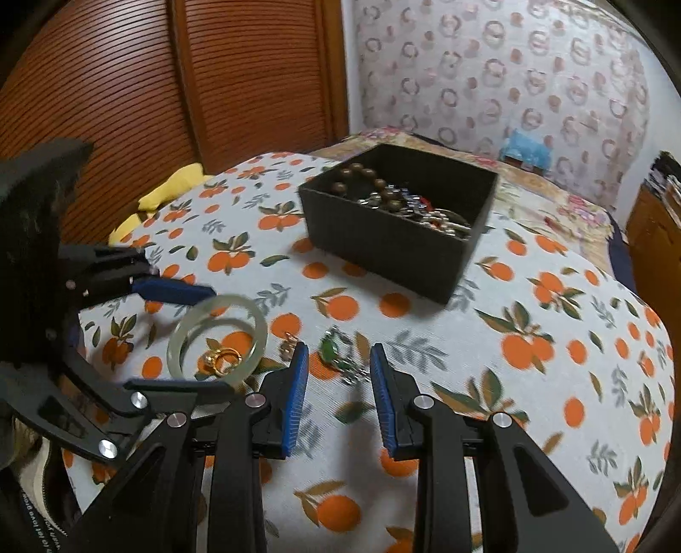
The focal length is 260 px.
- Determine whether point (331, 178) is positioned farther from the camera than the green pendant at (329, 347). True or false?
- True.
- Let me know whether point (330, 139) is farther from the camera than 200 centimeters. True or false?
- False.
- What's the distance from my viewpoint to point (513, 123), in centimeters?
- 127.0 centimeters.
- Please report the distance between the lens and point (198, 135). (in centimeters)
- 69.7 centimeters.
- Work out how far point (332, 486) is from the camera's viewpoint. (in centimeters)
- 10.4 centimeters.
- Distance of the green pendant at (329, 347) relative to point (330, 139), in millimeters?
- 1370 millimeters.
